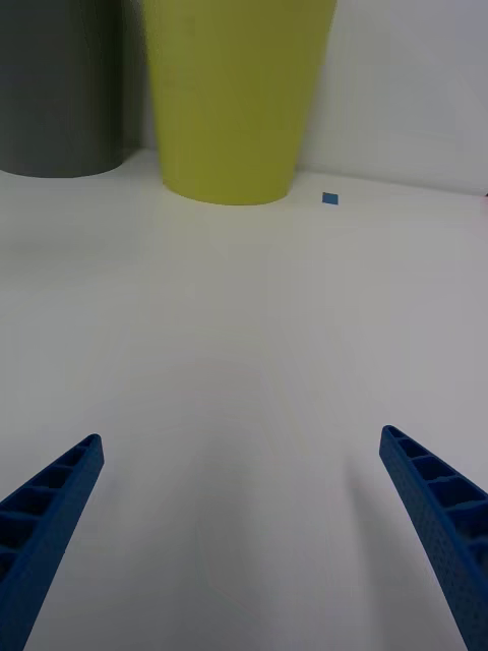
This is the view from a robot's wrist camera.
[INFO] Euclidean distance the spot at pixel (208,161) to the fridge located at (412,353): Fridge not visible
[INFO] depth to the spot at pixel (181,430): 19.7 cm
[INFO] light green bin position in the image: (236,96)
